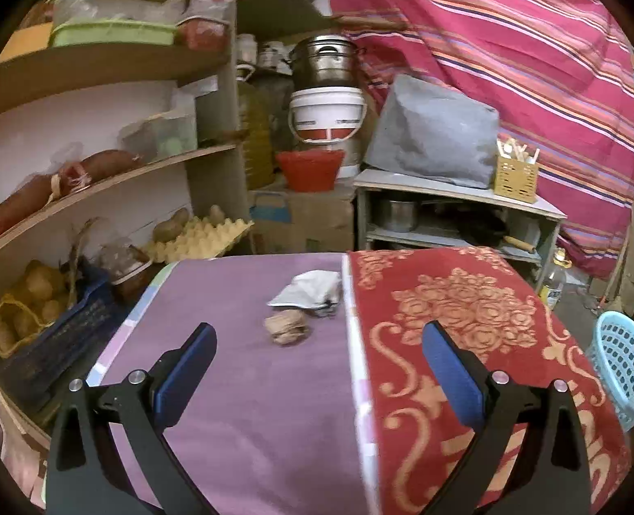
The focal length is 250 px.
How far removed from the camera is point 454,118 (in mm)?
637

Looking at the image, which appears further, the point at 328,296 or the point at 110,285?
the point at 110,285

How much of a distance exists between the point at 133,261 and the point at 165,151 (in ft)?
0.945

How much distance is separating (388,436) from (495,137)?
0.875 meters

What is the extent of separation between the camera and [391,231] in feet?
2.933

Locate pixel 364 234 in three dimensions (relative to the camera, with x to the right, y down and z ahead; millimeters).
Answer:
(164, -78, 861)

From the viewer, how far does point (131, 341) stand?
0.284m

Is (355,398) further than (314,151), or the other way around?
(314,151)

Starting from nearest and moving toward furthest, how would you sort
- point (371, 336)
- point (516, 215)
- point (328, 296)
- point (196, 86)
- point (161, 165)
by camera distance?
1. point (371, 336)
2. point (328, 296)
3. point (161, 165)
4. point (196, 86)
5. point (516, 215)

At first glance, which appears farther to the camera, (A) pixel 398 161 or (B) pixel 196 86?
(A) pixel 398 161

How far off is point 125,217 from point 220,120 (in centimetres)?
41.9

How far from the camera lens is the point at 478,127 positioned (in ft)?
2.004

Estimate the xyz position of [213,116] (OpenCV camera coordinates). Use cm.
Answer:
(-32.7, -44.5, 66.1)

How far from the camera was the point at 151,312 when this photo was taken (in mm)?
344

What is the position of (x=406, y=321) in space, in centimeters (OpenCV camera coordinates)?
(11.9, 8.6, 31.4)

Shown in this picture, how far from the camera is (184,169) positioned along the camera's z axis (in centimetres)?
80.0

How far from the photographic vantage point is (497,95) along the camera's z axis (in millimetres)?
682

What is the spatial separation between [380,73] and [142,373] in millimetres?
1246

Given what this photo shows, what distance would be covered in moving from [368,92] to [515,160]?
0.715 meters

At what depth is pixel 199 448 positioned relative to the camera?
169mm

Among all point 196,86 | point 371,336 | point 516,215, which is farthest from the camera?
point 516,215

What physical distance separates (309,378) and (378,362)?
7.8 centimetres

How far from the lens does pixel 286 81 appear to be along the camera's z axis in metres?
0.919
